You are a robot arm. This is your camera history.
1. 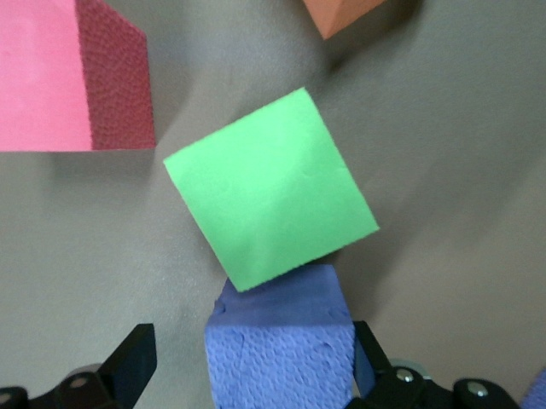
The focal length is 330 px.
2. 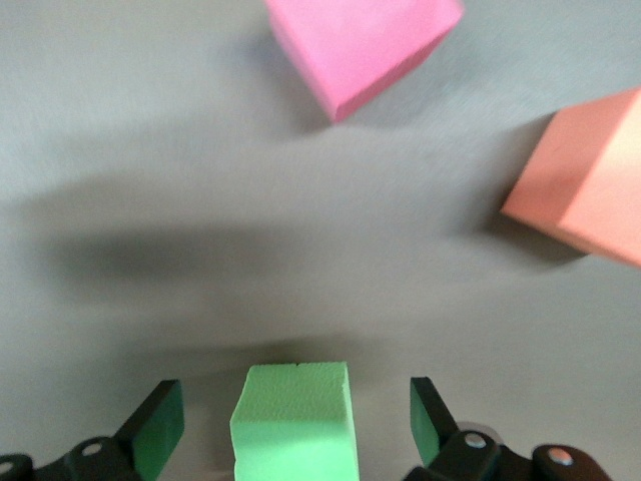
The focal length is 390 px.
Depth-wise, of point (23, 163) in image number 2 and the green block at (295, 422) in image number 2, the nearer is the green block at (295, 422) in image number 2.
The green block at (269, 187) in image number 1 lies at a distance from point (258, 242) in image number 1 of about 0.021 metres.
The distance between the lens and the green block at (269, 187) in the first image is 0.121 metres.
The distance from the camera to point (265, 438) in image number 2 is 0.176 metres.
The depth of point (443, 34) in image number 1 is 0.162 metres.
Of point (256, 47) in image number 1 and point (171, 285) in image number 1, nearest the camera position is point (256, 47) in image number 1.
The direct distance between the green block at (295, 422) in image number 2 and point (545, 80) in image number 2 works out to 0.216 metres.
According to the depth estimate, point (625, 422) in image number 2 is 0.239 metres from the camera.
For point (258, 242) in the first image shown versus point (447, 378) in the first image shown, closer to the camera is point (258, 242) in the first image shown.
